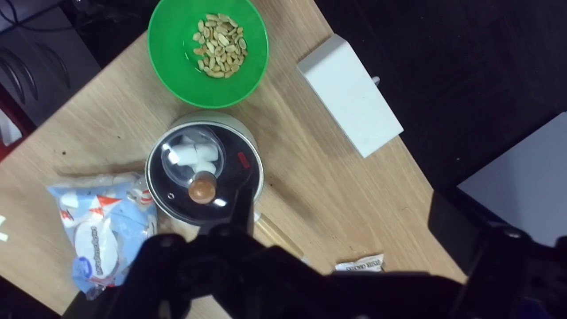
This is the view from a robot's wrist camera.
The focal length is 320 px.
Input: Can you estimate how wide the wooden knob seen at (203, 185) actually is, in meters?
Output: 0.03 meters
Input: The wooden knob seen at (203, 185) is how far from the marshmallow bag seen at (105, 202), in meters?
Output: 0.18 meters
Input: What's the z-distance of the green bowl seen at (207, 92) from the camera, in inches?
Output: 18 inches
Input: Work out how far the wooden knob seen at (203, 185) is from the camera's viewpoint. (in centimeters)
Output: 42 centimeters
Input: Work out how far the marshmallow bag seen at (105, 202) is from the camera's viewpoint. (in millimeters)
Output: 483 millimeters
